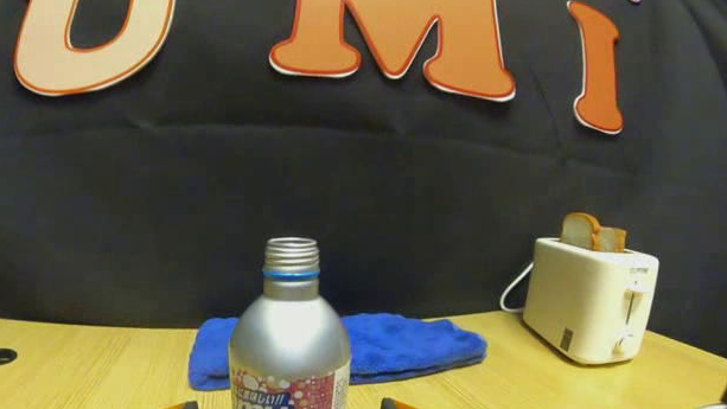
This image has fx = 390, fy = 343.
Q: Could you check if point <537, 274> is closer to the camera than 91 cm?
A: yes
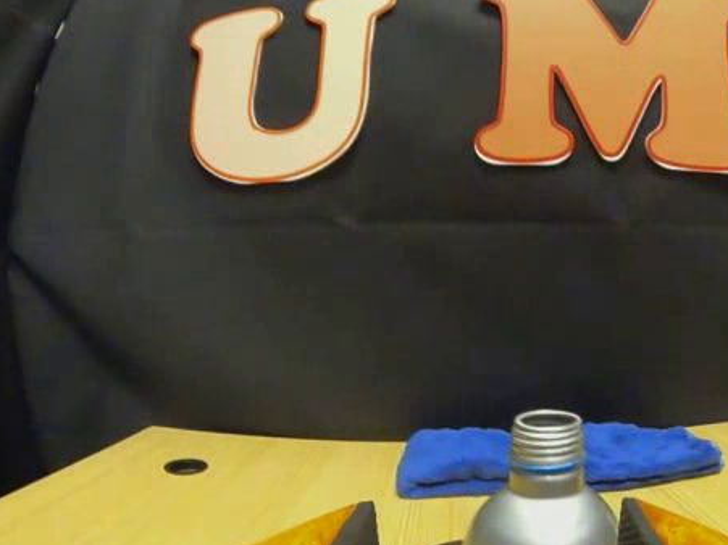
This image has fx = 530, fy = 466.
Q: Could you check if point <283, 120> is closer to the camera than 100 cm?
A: yes
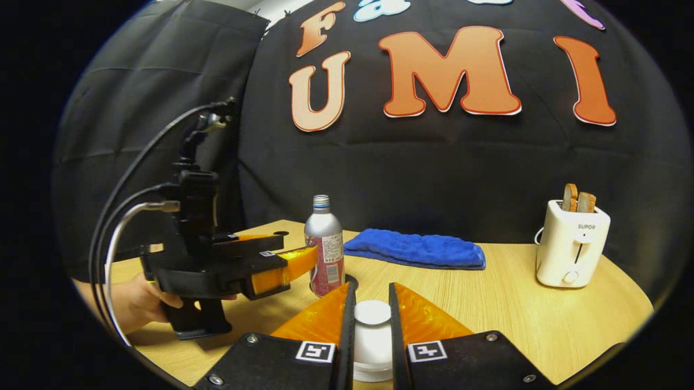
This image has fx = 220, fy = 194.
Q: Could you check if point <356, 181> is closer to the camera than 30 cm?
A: no
